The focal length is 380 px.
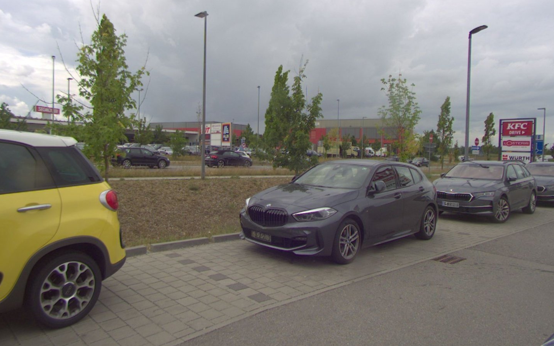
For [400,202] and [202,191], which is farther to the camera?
[202,191]

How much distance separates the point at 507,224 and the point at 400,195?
177 inches

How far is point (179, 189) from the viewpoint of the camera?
14794 millimetres

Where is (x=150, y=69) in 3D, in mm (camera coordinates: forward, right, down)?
(9563, -3270, -2575)

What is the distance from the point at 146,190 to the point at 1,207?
11.4 metres

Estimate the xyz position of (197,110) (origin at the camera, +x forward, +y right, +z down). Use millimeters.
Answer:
(43886, -9257, -6997)

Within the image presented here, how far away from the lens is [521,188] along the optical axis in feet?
34.8

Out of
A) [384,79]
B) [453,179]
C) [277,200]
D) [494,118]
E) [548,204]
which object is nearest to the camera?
[277,200]

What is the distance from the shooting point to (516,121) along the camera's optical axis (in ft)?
102

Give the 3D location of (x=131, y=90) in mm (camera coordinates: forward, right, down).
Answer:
(9224, -3640, -1966)

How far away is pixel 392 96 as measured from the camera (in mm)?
18109

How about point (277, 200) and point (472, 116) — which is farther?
point (472, 116)

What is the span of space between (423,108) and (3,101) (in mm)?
51957

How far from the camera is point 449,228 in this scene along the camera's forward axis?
8637mm

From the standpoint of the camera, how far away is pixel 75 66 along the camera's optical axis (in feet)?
29.0

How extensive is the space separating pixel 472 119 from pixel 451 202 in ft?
19.4

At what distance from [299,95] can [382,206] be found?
7968 mm

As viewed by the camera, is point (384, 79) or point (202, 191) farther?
point (384, 79)

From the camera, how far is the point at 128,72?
8.76 metres

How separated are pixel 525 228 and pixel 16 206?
9.61 metres

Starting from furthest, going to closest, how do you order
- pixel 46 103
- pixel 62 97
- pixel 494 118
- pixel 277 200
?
pixel 494 118, pixel 46 103, pixel 62 97, pixel 277 200

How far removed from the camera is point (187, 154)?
49.4m

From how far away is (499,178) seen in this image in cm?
1029
